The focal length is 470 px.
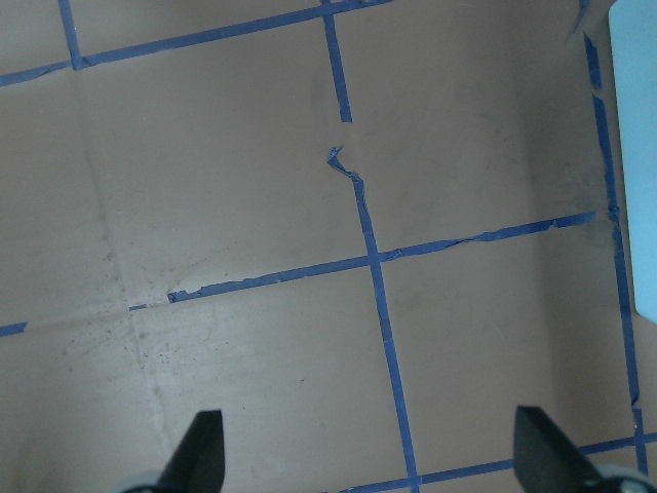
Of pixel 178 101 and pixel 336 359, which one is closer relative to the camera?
pixel 178 101

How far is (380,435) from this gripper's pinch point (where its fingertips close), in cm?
36.5

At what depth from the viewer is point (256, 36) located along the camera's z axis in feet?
1.460

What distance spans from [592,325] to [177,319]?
42.0cm

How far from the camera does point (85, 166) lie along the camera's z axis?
18.18 inches

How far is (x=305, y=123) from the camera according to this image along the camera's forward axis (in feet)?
1.492

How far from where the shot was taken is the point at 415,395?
1.602ft

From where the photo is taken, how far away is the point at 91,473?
503mm

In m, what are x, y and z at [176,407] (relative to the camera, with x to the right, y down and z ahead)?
(-0.165, 0.170, 0.492)

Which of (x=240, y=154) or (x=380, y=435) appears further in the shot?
(x=380, y=435)

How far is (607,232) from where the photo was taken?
1.525 feet

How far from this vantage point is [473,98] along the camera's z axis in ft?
1.478

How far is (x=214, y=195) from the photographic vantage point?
1.523ft

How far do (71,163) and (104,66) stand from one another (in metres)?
0.099

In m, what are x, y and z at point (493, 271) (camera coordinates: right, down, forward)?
(0.157, 0.028, 0.471)

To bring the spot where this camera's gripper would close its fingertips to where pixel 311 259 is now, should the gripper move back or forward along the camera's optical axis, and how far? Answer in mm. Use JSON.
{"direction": "forward", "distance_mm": 312}

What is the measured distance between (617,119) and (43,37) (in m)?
0.551

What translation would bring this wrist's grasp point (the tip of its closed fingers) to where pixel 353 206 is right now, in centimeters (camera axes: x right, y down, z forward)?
(0.8, -9.6, 30.5)

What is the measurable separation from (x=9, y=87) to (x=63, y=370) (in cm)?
28.5

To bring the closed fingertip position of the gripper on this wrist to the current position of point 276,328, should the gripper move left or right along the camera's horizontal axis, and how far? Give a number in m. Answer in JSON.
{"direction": "left", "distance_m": 0.070}

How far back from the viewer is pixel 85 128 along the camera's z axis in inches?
18.00

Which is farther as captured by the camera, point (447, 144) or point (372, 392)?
point (372, 392)

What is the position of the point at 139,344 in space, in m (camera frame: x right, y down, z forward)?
(-0.200, 0.103, 0.484)

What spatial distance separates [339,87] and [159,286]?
263 mm

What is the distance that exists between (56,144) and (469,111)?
399mm
